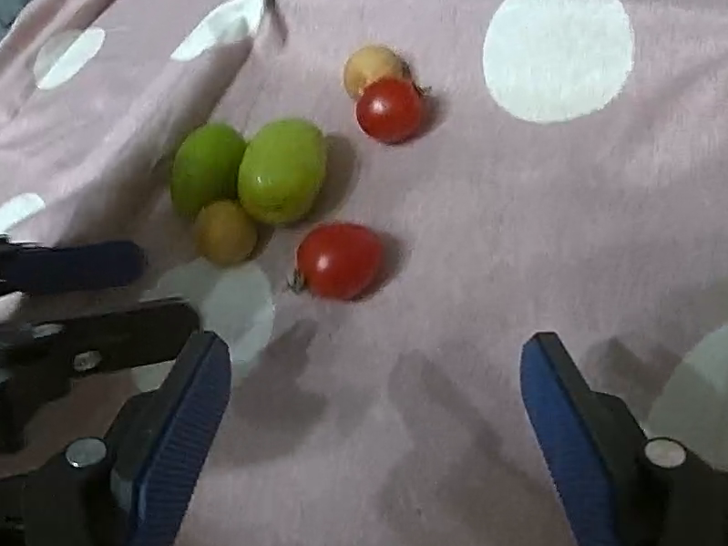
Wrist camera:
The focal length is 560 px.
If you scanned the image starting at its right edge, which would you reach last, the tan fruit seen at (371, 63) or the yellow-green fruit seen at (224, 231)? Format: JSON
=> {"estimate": "the yellow-green fruit"}
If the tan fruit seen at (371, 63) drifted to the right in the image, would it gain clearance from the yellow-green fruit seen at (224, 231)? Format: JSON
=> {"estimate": "yes"}
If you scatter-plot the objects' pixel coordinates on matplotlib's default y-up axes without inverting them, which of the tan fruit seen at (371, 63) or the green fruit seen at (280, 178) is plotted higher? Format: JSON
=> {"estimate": "the green fruit"}
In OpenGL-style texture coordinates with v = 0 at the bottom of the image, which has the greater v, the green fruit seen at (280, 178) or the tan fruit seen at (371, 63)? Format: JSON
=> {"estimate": "the tan fruit"}
